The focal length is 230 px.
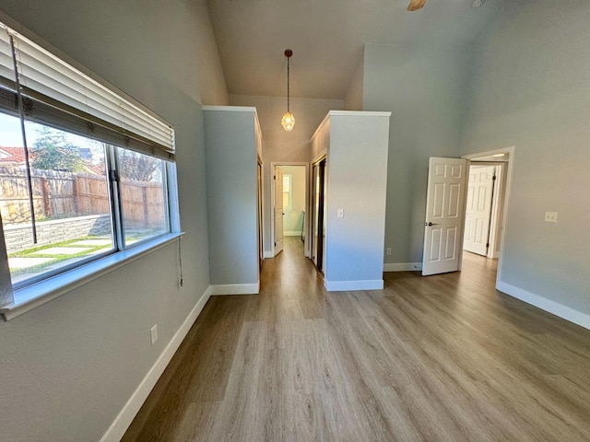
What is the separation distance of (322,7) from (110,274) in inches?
158

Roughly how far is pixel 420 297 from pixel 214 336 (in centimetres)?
258

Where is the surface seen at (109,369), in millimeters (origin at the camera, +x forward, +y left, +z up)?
(1184, 973, -780)

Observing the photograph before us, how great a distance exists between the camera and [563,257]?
257 cm

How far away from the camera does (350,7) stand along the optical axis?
10.2 feet

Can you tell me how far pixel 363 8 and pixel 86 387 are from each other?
15.3 ft

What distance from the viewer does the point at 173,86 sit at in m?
1.95

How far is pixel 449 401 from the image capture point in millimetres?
1488

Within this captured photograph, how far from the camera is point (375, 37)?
3.49 meters

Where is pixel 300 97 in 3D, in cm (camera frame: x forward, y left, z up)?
(467, -10, 256)

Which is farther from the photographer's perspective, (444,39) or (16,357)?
(444,39)

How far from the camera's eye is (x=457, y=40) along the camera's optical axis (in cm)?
362

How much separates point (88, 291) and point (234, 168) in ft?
6.79

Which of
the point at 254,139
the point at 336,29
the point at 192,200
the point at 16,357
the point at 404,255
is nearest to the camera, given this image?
the point at 16,357

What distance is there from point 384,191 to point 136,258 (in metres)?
2.87

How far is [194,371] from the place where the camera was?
1.73 m

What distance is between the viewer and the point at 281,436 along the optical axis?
4.15ft

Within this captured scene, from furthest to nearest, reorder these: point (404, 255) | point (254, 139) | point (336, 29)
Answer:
1. point (404, 255)
2. point (336, 29)
3. point (254, 139)

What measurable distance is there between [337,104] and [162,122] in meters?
3.95

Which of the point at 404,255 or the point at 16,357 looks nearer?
the point at 16,357

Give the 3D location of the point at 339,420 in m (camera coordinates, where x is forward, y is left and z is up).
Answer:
(1.36, -0.27, -1.20)

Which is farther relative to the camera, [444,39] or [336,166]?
[444,39]

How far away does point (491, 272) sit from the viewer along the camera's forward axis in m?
4.03
